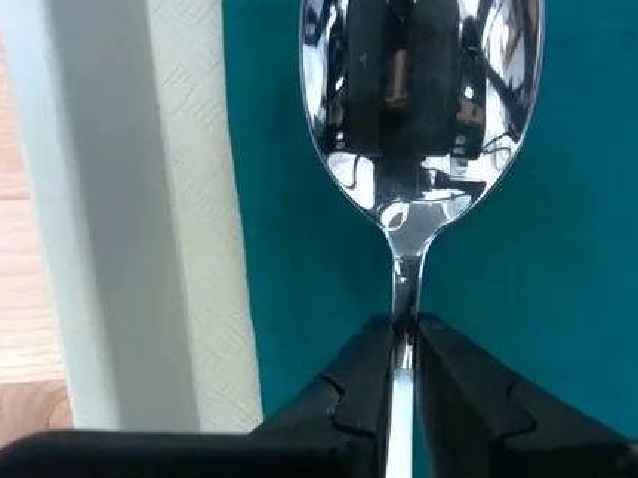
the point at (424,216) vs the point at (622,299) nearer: the point at (424,216)
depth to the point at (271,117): 0.111 meters
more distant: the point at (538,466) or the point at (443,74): the point at (443,74)
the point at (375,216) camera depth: 0.097 meters
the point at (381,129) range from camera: 0.092 meters
